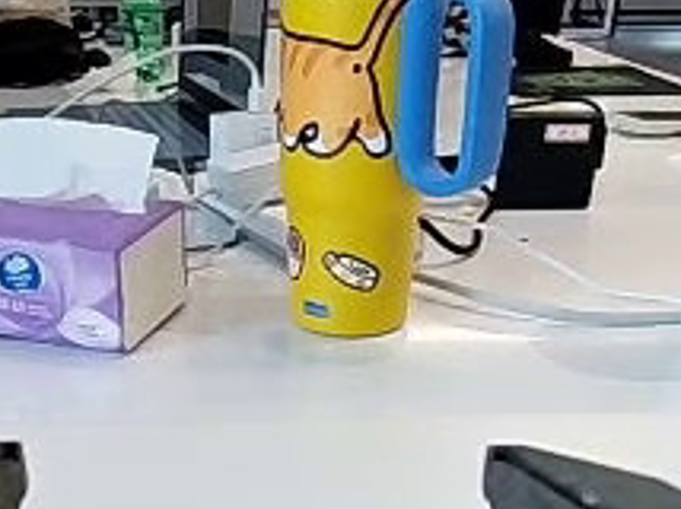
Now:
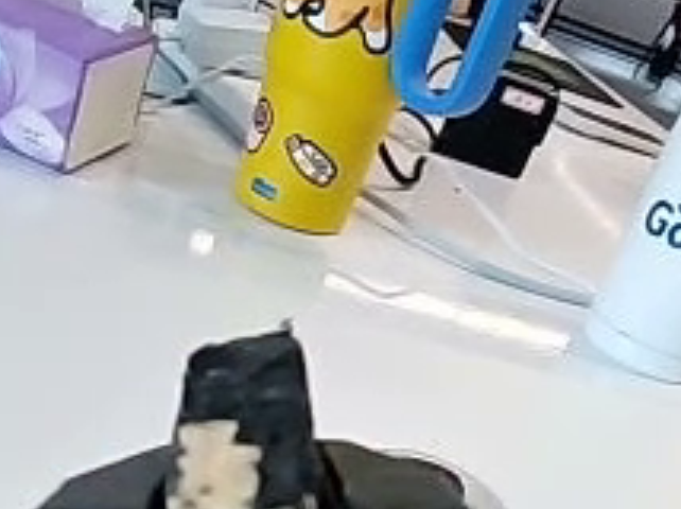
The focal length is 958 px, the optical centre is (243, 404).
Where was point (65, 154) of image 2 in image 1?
[122, 336]
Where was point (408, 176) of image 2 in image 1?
[467, 245]
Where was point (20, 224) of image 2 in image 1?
[91, 417]
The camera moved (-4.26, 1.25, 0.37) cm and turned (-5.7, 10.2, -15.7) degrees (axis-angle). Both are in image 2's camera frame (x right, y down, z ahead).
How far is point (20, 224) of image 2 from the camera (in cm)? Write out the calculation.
In image 1: (91, 417)
Lens distortion: small
Without the rotation = (91, 417) rotated by (5.7, -10.2, 15.7) degrees = (-75, 253)
Parallax in x = -75 − 20 = -95 px
Pixels from centre = -75 − 243 = -318 px
Depth = (focal length × move right − pixels from centre × move ahead) / parallax = (958 × (-4.26) − (-318) × 0.37) / (-95) = (-4081.08 − (-117.66)) / (-95) = -3963.42 / (-95) = 41.7 cm
